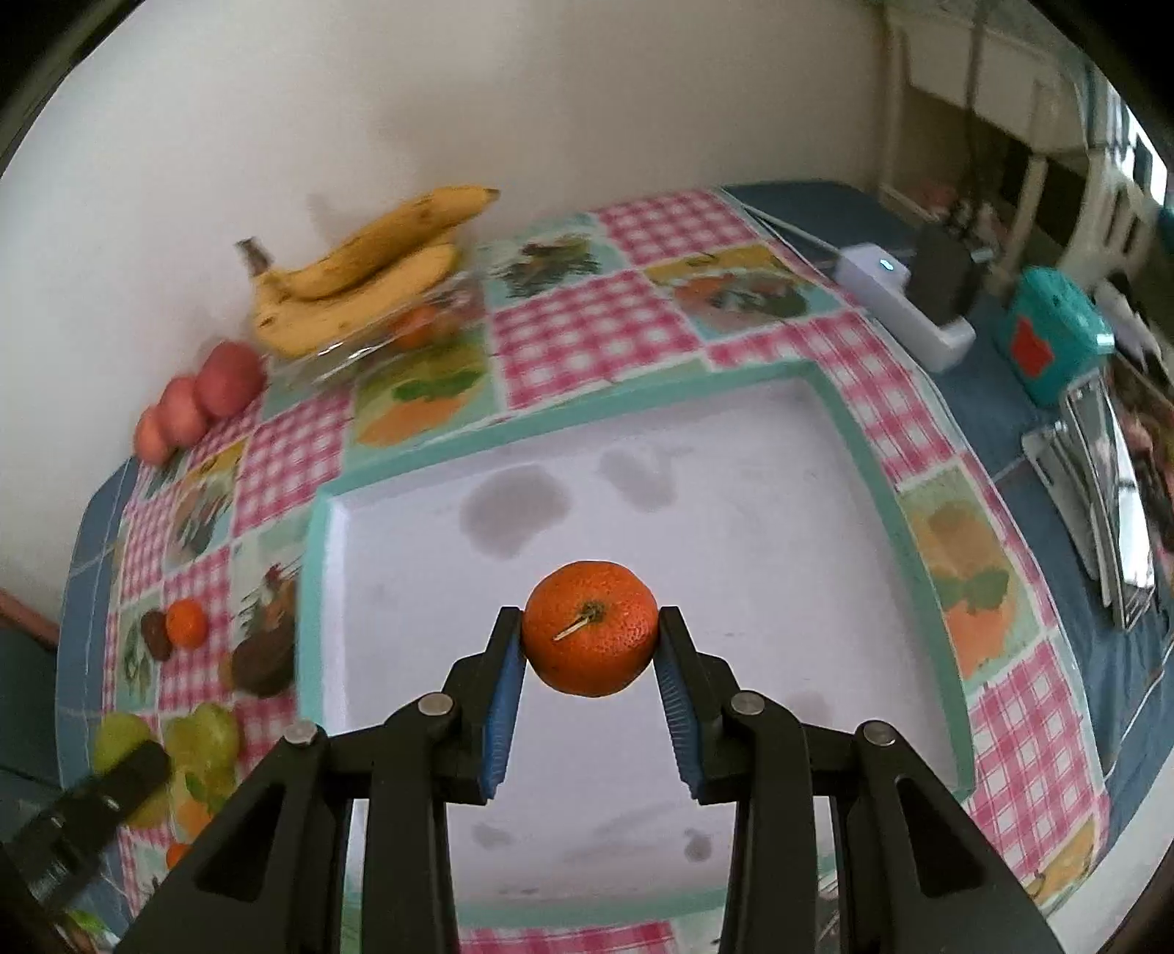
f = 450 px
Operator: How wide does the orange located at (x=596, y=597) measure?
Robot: 33 millimeters.
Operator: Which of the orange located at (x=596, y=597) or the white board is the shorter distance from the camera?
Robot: The orange.
